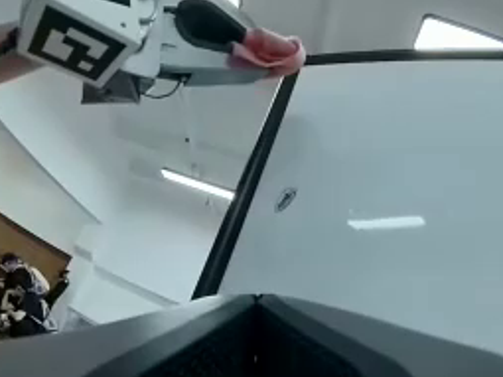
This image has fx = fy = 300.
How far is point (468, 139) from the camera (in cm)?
24.3
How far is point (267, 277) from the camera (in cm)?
22.7
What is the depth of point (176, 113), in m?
3.824
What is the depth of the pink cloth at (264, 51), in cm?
27.0
